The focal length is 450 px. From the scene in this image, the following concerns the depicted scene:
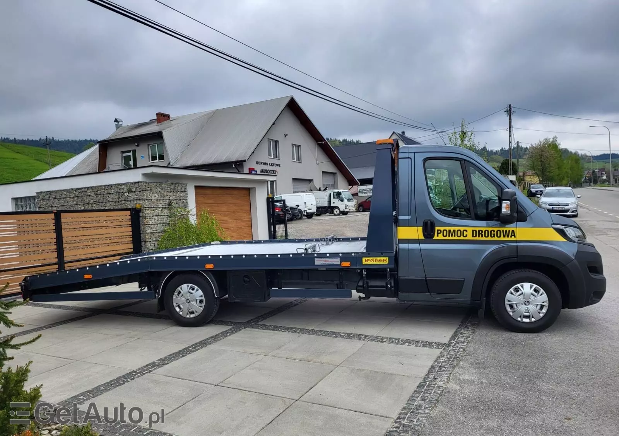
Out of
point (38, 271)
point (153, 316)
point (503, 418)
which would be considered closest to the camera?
point (503, 418)

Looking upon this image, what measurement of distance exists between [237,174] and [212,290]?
33.5ft

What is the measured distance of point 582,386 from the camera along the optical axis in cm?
429

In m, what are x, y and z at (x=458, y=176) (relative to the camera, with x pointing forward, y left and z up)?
(6.05, -2.00, 0.56)

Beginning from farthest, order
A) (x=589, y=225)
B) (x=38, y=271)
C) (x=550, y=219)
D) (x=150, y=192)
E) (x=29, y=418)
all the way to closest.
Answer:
(x=589, y=225)
(x=150, y=192)
(x=38, y=271)
(x=550, y=219)
(x=29, y=418)

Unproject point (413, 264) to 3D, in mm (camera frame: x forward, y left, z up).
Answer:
(6082, -1410, -625)

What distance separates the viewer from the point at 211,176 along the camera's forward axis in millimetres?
15375

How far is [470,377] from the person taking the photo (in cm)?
459

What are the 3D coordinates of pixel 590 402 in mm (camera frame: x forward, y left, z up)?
(3955, -2472, -1628)

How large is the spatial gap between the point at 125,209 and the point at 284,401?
981 cm

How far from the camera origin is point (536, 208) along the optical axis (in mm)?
5895

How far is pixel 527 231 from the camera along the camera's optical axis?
5.77 metres

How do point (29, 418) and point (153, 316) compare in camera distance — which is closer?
point (29, 418)

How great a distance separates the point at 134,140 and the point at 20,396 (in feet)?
108

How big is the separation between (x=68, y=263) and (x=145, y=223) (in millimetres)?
2575

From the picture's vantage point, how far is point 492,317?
6.62 m

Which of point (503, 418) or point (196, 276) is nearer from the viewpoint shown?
point (503, 418)

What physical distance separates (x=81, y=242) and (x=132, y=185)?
102 inches

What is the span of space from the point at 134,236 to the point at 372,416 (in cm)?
1045

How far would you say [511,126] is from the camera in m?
42.8

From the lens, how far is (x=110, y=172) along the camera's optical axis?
13.6 meters

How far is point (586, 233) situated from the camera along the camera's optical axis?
16984 millimetres
